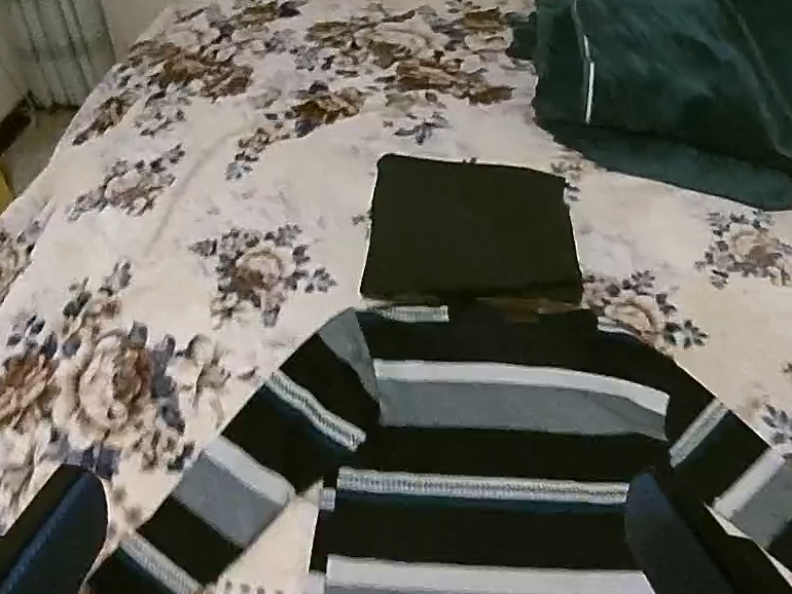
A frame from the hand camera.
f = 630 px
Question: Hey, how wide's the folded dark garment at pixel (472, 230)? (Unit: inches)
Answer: Around 11.7 in, I'd say.

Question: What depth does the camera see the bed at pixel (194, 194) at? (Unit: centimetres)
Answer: It's 107.4 cm away.

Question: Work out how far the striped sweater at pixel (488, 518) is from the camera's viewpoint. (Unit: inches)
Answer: Around 26.7 in.

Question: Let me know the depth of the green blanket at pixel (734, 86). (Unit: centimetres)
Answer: Maybe 96.9 cm.

